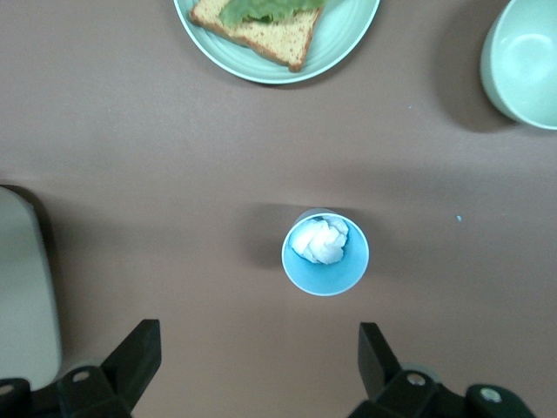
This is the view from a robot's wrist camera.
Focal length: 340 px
Input: With columns numbered from the left edge, is the column shift that would bring the green bowl @ [519, 54] to the centre negative or positive?
Options: negative | positive
Output: negative
Input: If I crop the image to keep only what lies right of the gripper, will the blue cup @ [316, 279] still be in the crop?
Options: yes | no
Output: yes
Input: Does the right side of the frame lie nearer to the green bowl @ [519, 54] than the left side does?
Options: no | yes
Output: yes
